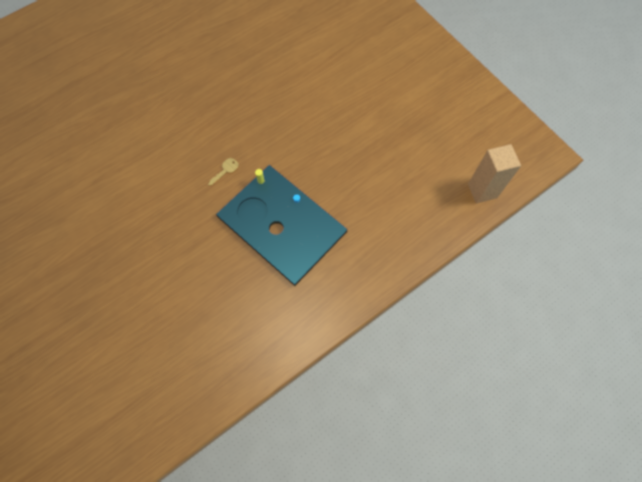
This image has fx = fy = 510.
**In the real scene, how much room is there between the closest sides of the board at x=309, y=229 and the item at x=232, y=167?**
3 cm

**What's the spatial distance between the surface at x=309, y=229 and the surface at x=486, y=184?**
23 cm

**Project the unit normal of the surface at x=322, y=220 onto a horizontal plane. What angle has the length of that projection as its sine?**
0 deg

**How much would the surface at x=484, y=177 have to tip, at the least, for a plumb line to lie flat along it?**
0 deg

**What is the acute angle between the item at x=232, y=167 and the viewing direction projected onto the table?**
43 deg

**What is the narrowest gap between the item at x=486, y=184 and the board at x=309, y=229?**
18 cm

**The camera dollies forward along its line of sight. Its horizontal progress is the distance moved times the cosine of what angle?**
69 deg

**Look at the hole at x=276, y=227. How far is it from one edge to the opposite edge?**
2 cm

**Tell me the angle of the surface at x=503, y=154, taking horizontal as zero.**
0 deg

